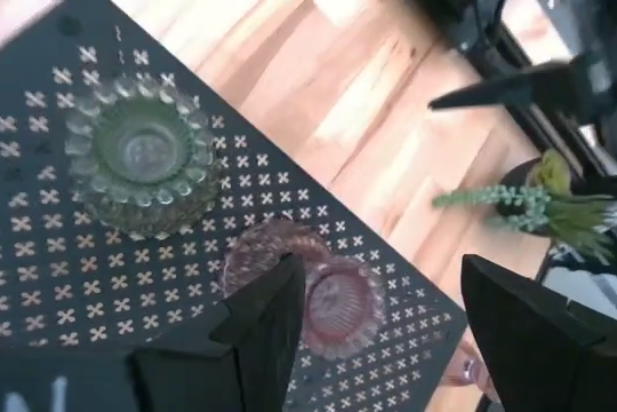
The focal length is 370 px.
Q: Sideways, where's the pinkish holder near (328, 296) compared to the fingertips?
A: 0.020 meters to the left
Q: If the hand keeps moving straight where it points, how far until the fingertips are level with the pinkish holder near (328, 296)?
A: 0.029 meters
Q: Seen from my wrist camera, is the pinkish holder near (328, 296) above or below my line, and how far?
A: 0.027 meters down
